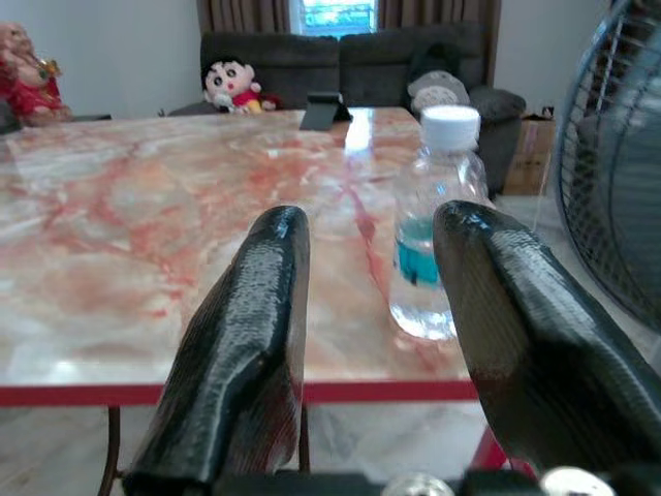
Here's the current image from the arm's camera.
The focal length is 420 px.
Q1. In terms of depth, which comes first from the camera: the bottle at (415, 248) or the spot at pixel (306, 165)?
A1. The bottle at (415, 248) sits closer.

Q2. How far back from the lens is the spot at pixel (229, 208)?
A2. The spot at pixel (229, 208) sits about 47.6 centimeters away.

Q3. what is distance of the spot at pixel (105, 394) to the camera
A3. Looks like 24.5 centimeters.

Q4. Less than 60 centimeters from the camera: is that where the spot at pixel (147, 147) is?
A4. No

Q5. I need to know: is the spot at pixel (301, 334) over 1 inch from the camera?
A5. Yes

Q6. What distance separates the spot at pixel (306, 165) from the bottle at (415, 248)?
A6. Looks like 40.0 centimeters.

